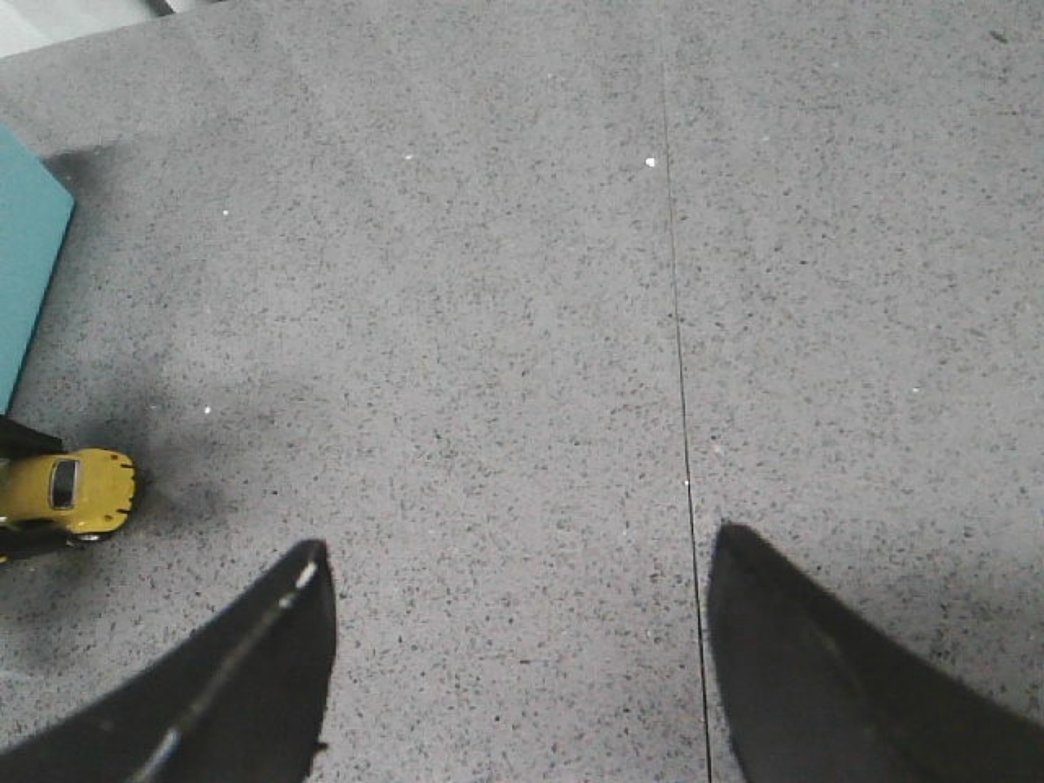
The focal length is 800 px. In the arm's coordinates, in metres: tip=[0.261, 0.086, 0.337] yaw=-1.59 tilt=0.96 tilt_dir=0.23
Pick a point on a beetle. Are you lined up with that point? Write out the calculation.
Beetle: pixel (64, 488)
Going straight down, the gripper lands at: (740, 761)
Gap right in the picture ≈ -0.299 m
Gap up in the picture ≈ 0.130 m
Picture right, in the arm's axes = (cos(yaw), sin(yaw)) = (cos(-1.59), sin(-1.59)) = (-0.019, -1.000)
Picture up, in the arm's axes = (-sin(yaw), cos(yaw)) = (1.000, -0.019)
Move = gap right × picture right + gap up × picture up = -0.299 × (-0.019, -1.000) + 0.130 × (1.000, -0.019) = (0.136, 0.297) m
Target = tip + move = (0.261, 0.086) + (0.136, 0.297) = (0.397, 0.383) m
Distance to move = √(0.136² + 0.297²) = 0.327 m
Lined up (within 0.02 m)? 0.327 ≥ 0.02, so no
